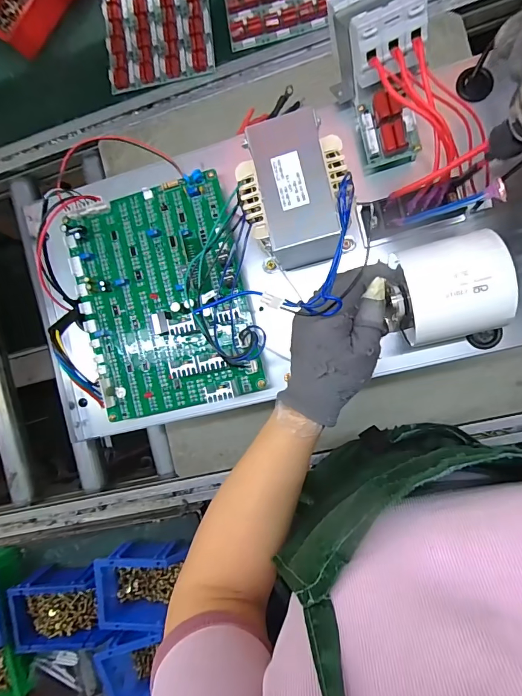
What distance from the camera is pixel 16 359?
2.651 ft

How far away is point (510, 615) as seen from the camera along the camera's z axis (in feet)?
0.565

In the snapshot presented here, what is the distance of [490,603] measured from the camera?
179 mm

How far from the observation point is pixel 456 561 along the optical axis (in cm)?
20.0

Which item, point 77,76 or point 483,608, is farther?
point 77,76

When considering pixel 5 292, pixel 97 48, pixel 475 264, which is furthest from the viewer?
pixel 5 292

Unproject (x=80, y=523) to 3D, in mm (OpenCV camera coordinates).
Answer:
(-317, 308, 682)

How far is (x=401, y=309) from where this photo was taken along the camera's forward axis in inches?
12.37

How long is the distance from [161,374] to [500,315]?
290mm

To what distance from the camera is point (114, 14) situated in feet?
2.124

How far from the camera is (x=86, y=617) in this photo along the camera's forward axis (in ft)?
2.006

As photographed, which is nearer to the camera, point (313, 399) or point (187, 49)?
point (313, 399)

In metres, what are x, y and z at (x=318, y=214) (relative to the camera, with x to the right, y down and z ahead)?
(0.043, -0.100, 0.292)

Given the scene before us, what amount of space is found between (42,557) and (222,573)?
0.529 meters

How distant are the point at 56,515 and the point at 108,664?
25.0 cm

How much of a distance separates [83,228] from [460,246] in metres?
0.337

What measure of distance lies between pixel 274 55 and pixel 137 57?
22.9cm

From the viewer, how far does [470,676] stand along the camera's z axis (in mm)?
158

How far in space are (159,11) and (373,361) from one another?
71.1 centimetres

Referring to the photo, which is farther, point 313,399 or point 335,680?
point 313,399

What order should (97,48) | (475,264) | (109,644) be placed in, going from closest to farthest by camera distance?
(475,264) < (109,644) < (97,48)

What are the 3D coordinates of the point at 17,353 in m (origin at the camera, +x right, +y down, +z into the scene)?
(-0.512, 0.012, 0.817)

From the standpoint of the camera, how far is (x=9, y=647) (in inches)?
23.48
